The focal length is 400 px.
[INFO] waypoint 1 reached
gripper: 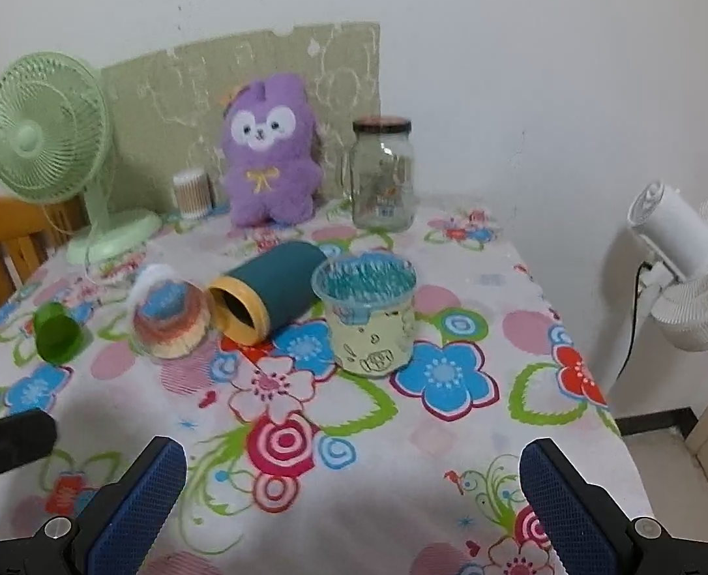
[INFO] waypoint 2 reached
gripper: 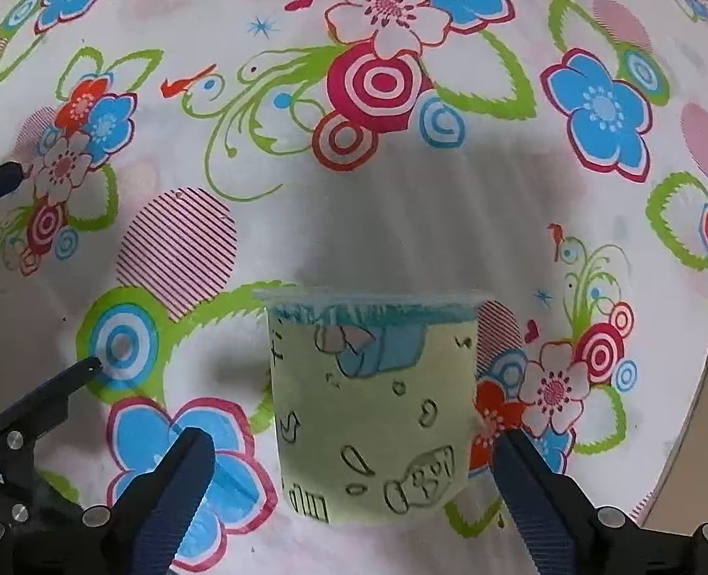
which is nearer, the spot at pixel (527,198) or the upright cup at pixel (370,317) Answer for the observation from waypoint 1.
the upright cup at pixel (370,317)
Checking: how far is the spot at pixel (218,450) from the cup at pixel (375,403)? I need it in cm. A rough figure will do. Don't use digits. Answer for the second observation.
ten centimetres
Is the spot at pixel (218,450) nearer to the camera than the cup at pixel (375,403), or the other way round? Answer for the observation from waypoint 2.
the cup at pixel (375,403)
